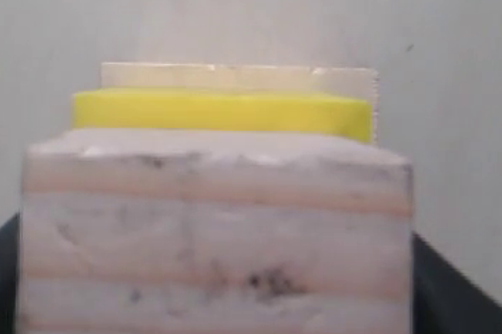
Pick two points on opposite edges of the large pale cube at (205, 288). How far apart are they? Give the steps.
Actual size ≈ 4.7 cm
Opposite edges: (19, 287), (410, 291)
Size in pixels = √((410 - 19)² + (291 - 287)²) = 391 px
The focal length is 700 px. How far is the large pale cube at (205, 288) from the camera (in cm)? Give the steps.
Depth = focal length · actual size / size in pixels = 700 · 4.7 / 391 = 8.4 cm
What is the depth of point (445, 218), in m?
0.28
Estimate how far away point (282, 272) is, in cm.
8.5
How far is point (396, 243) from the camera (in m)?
0.09
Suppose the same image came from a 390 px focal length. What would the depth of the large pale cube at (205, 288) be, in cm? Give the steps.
Depth = focal length · actual size / size in pixels = 390 · 4.7 / 391 = 4.7 cm
